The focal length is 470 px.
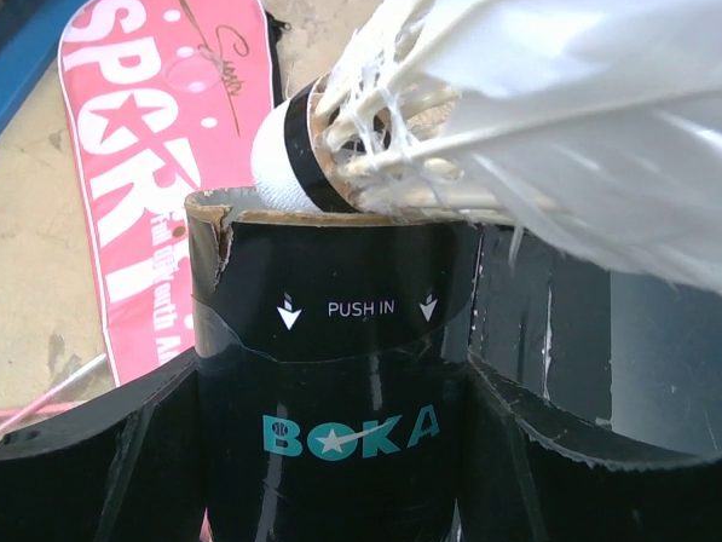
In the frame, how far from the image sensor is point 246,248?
81mm

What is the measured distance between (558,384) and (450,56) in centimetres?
34.6

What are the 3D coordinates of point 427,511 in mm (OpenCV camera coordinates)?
(14, 51, 100)

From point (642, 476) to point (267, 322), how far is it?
59mm

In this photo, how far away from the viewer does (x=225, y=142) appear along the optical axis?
1.484 feet

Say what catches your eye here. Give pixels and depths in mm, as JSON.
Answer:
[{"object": "long black cardboard tube", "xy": [342, 338], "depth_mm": 82}]

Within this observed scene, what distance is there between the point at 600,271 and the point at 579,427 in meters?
0.375

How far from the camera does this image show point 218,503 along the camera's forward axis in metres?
0.105

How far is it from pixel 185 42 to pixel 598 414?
563mm

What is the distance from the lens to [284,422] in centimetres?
8.7

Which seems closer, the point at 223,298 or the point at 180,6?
the point at 223,298

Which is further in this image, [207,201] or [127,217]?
[127,217]

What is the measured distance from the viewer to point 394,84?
0.253 ft

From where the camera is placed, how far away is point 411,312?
0.278 ft

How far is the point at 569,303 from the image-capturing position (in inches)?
15.56

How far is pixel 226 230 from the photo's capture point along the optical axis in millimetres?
82

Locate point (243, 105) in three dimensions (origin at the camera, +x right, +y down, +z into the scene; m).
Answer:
(-0.120, -0.169, 0.482)

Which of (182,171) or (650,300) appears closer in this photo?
(650,300)
